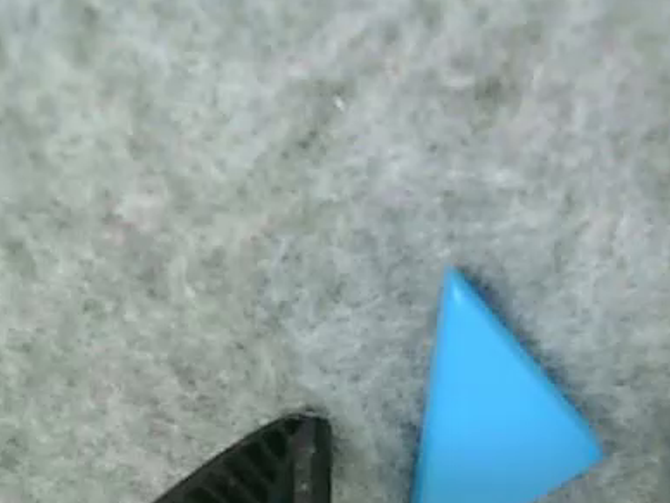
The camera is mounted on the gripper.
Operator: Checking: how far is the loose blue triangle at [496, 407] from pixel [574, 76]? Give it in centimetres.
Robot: 4.4 centimetres.
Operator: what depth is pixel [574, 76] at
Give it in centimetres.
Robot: 9.2 centimetres.
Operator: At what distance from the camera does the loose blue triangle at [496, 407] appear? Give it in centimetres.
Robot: 10.3 centimetres.
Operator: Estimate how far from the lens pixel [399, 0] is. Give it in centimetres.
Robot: 9.1 centimetres.
